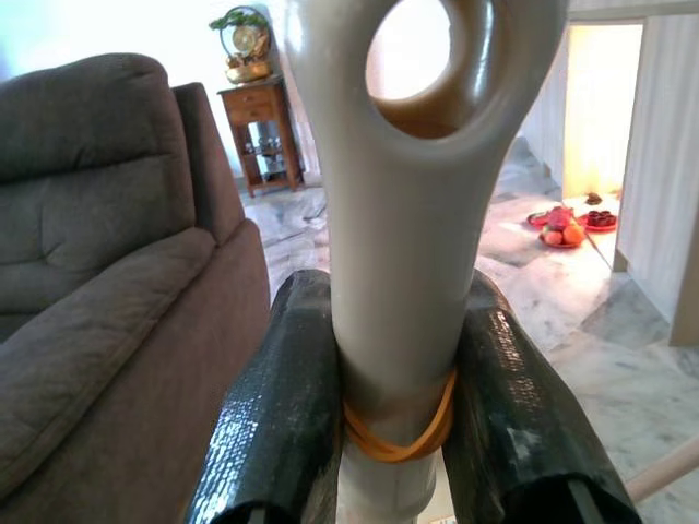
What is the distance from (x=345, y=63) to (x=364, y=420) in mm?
61

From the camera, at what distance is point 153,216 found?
95.1cm

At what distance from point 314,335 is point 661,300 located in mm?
1425

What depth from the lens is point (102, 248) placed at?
95.2cm

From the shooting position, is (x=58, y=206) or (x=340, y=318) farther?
(x=58, y=206)

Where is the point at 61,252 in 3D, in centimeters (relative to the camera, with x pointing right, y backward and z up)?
(-63.5, -97.3, 1.7)

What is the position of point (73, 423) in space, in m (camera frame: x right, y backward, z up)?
(-0.388, -0.619, -0.227)

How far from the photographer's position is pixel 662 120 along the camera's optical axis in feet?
3.708

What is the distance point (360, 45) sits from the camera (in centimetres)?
7.7

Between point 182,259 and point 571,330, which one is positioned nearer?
point 182,259

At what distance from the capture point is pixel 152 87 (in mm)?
941

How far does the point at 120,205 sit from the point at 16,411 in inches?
18.97

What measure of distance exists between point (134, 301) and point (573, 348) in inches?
43.32

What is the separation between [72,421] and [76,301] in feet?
1.002

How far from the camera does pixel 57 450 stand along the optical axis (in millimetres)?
593

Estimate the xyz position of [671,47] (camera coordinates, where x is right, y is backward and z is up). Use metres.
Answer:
(0.765, -1.069, 0.511)

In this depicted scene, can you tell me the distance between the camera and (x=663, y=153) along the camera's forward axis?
3.723 feet

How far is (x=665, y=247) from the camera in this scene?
1157mm

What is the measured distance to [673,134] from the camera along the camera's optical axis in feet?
3.562

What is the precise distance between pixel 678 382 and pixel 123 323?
4.034ft

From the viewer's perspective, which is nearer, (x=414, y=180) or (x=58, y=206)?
(x=414, y=180)

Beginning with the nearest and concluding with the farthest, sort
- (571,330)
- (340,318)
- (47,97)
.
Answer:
(340,318) → (47,97) → (571,330)

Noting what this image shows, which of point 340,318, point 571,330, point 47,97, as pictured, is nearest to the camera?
point 340,318
